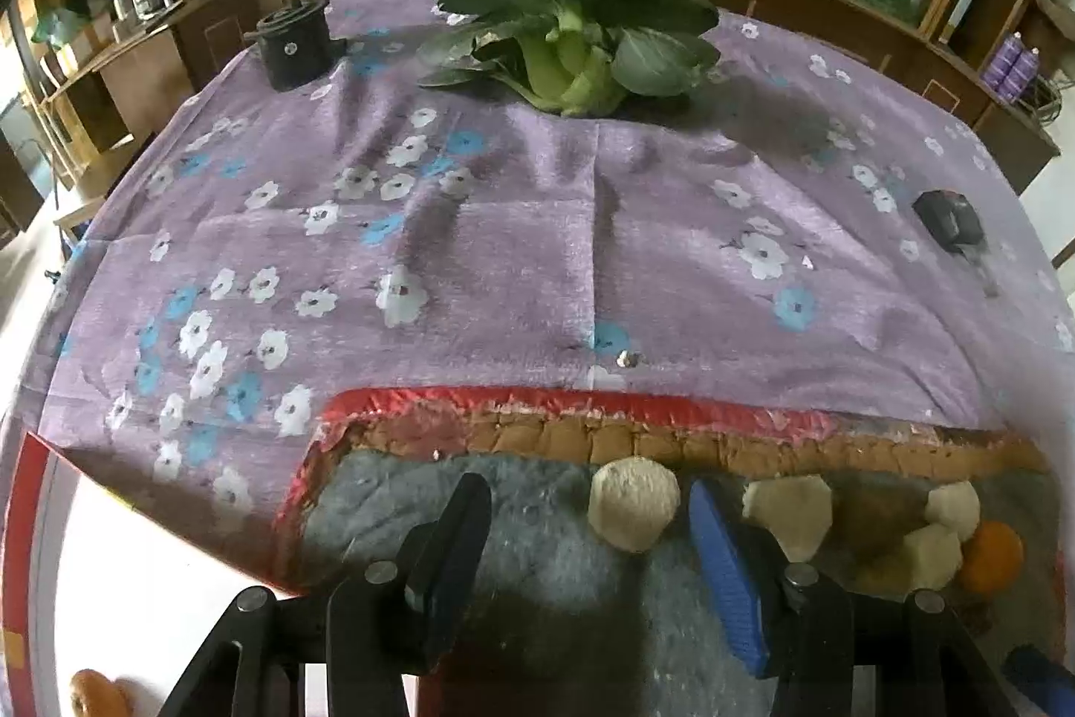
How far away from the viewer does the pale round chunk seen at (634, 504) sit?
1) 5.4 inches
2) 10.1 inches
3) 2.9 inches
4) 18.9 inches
1
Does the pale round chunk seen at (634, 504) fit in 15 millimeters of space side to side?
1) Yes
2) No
2
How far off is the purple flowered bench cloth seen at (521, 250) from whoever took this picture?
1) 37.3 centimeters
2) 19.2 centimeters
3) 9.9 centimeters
2
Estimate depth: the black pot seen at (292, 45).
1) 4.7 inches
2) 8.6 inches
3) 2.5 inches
2
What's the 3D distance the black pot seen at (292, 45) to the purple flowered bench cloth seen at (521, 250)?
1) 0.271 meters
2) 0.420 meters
1
